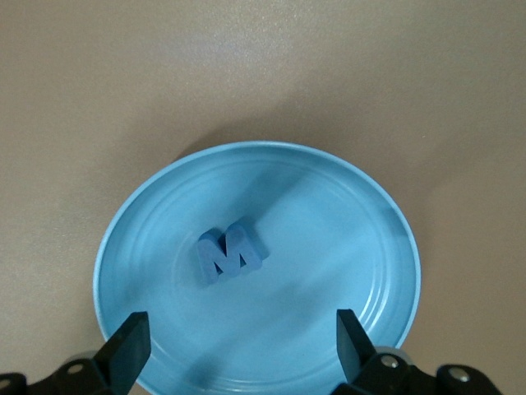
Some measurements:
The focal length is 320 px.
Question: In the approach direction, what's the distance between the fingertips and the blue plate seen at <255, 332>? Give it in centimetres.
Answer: 5.6 cm

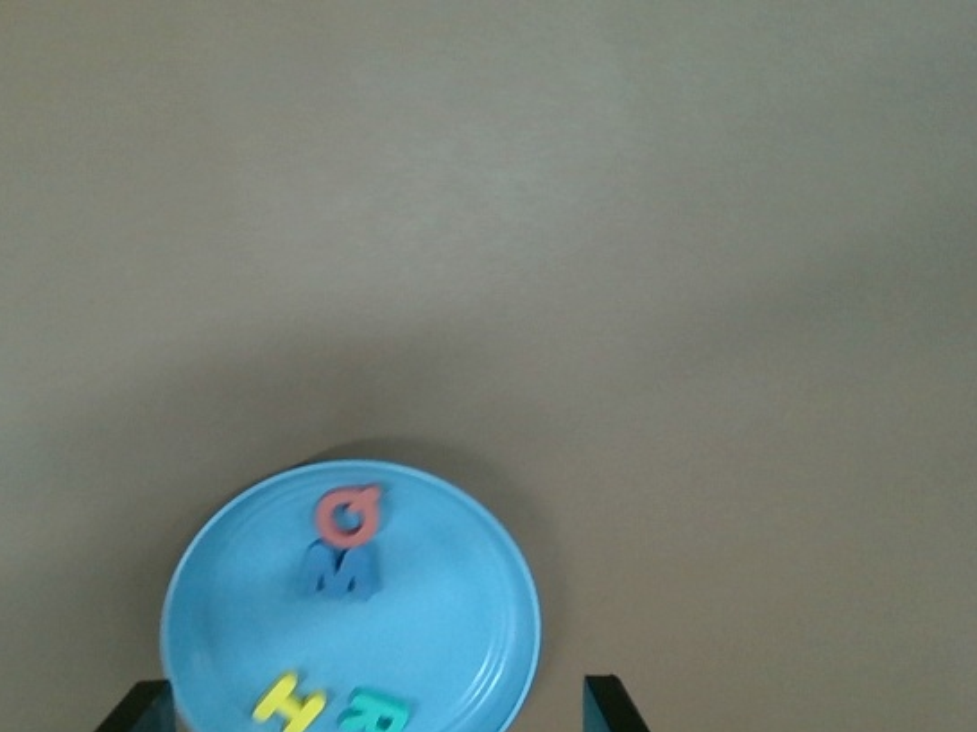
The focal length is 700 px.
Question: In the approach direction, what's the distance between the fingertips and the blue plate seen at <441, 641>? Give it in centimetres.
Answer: 21.8 cm

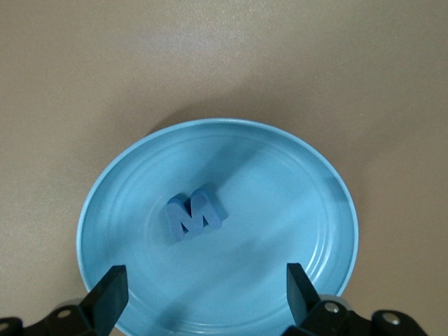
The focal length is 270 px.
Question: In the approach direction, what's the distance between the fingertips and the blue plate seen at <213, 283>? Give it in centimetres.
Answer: 5.4 cm

